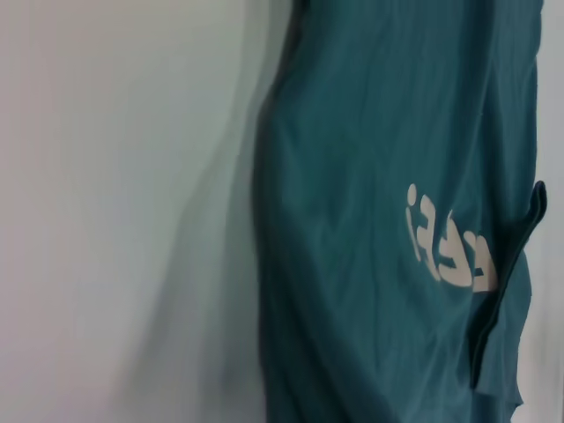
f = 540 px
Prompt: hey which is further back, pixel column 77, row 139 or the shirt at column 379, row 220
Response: The shirt at column 379, row 220 is the more distant one.

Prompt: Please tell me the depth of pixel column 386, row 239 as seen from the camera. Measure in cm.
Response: About 28cm from the camera.

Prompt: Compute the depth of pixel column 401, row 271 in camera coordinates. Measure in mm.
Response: Depth: 300mm.

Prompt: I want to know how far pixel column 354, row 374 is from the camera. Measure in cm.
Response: Somewhere near 22cm.

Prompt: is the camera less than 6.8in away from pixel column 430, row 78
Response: nope

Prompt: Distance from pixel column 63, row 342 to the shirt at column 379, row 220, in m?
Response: About 0.18m.

